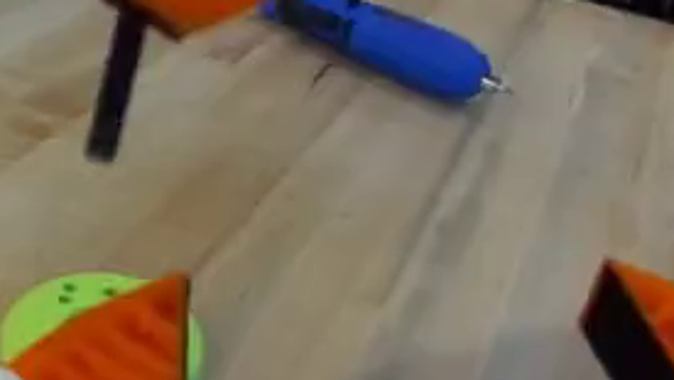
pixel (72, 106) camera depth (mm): 567
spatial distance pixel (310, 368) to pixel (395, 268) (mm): 101
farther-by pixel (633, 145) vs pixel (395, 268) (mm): 191
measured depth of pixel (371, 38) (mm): 689
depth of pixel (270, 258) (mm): 479
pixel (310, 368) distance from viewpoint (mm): 414
